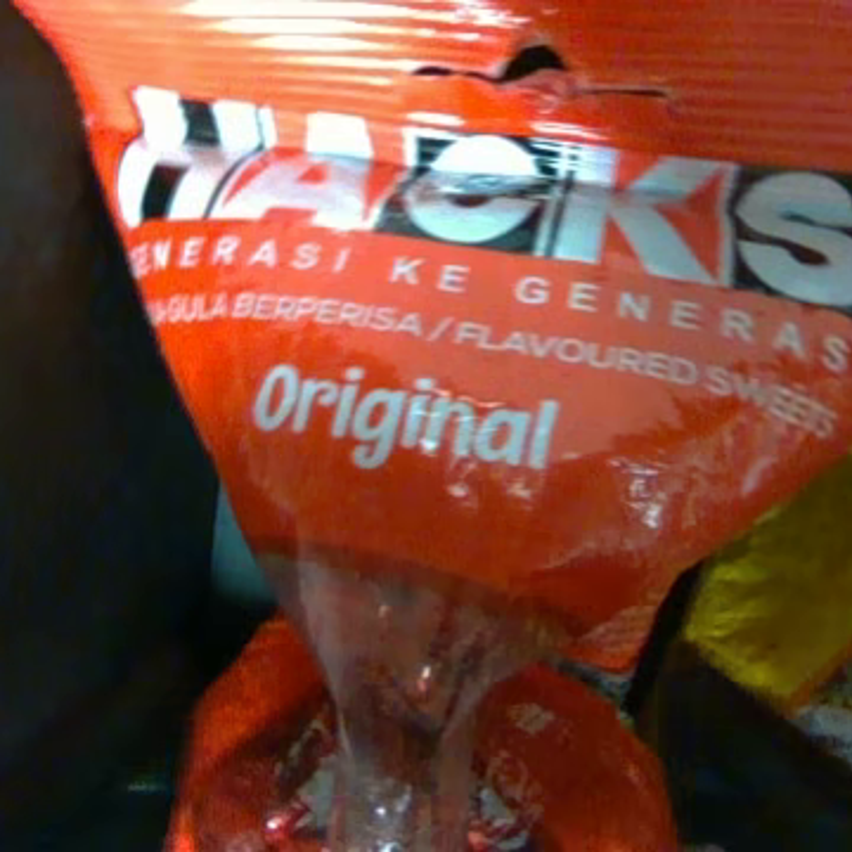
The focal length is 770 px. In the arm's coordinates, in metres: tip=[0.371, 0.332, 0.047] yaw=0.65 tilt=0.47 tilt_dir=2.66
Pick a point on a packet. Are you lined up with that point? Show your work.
Packet: at (569, 249)
Where the gripper would land: (422, 704)
Offset right in the image ≈ 0.018 m
Offset up in the image ≈ 0.053 m
Image right, in the arm's axes = (cos(yaw), sin(yaw)) = (cos(0.65), sin(0.65)) = (0.796, 0.605)
Image up, in the arm's axes = (-sin(yaw), cos(yaw)) = (-0.605, 0.796)
Move = offset right × image right + offset up × image up = 0.018 × (0.796, 0.605) + 0.053 × (-0.605, 0.796) = (-0.018, 0.053) m
Target = tip + move = (0.371, 0.332) + (-0.018, 0.053) = (0.353, 0.385) m
Distance to move = √((-0.018)² + 0.053²) = 0.056 m
Lined up (within 0.02 m)? 0.056 ≥ 0.02, so no
